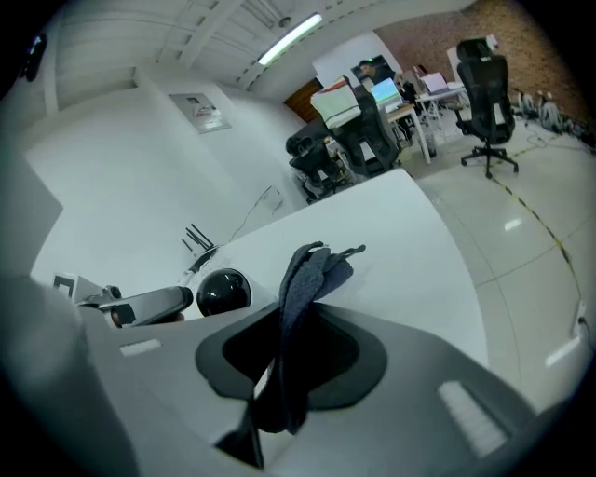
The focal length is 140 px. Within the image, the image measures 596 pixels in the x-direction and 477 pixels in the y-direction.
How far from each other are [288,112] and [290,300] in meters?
4.794

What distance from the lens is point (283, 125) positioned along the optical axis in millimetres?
2661

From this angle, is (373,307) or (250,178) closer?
(373,307)

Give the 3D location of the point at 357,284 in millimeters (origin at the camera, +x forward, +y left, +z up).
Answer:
(153, -73, -59)

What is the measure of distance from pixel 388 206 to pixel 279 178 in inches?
64.37

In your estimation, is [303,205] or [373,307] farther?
[303,205]

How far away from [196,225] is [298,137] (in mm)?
1448

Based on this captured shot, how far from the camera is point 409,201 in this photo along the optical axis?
0.187m

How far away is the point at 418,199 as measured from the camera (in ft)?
0.577

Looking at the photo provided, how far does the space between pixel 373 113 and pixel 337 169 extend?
947 mm

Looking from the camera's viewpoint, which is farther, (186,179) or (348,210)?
(186,179)

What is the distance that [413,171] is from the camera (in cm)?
133.1

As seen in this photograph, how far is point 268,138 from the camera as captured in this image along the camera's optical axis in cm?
199.7

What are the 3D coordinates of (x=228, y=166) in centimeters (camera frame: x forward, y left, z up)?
(109.2, 57.9, 59.0)

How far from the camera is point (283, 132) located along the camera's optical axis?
2.524 meters

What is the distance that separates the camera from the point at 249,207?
1.182 meters

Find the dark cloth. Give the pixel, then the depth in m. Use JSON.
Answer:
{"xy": [313, 269], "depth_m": 0.098}

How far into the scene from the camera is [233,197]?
1.093 m
